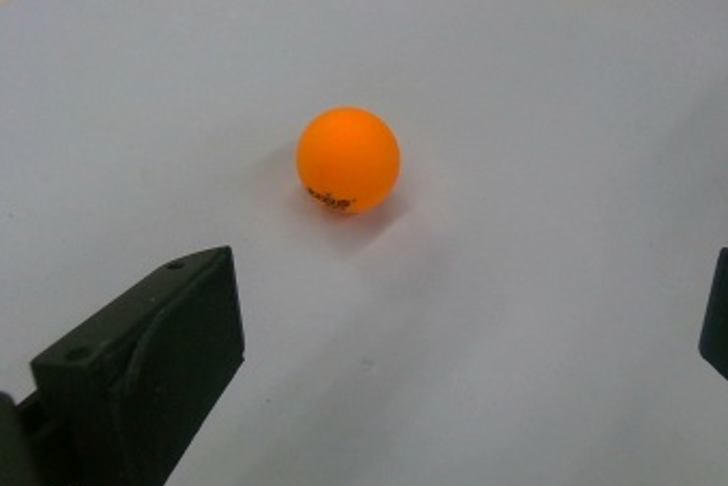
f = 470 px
Width-wise, the orange ball at pixel <346, 145> comes in at 3.7 cm.
In camera coordinates, the orange ball at pixel <346, 145> has a depth of 16.7 cm.
